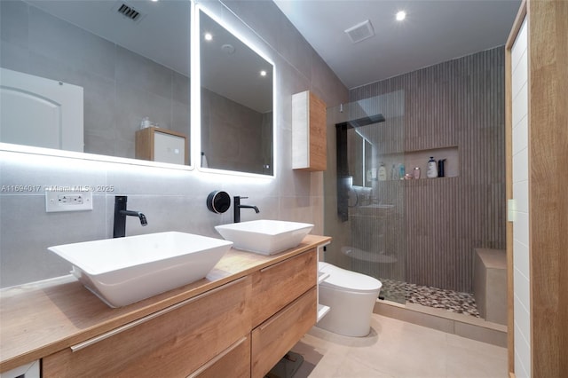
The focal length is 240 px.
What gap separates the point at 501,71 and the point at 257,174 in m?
2.86

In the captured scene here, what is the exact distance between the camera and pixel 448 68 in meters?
2.81

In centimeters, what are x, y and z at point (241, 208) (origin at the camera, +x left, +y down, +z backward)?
(28, 13, -159)

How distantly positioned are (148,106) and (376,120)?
2.12 meters

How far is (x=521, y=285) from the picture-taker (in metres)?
1.14

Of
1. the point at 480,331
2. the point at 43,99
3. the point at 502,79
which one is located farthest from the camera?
the point at 502,79

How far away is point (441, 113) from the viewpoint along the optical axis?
284 cm

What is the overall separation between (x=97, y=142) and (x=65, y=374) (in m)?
0.80

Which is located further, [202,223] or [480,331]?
[480,331]

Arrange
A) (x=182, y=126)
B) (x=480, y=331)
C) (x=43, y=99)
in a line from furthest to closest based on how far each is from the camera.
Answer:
(x=480, y=331) → (x=182, y=126) → (x=43, y=99)

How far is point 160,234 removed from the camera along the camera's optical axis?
1.04 meters

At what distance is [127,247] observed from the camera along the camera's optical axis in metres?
0.92

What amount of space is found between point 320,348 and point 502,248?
7.35ft

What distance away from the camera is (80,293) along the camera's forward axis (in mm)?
728

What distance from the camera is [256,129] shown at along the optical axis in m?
1.76

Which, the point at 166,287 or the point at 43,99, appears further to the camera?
the point at 43,99

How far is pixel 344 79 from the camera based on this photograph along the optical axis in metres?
3.21

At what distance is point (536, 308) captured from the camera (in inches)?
36.3

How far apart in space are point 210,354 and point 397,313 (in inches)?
79.7

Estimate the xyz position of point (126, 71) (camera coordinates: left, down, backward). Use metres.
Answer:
(0.72, -0.54, -1.09)

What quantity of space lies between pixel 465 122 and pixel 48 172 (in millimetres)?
3519

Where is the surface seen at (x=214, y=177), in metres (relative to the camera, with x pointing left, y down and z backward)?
(0.42, -0.07, -1.43)

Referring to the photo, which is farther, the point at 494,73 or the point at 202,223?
the point at 494,73
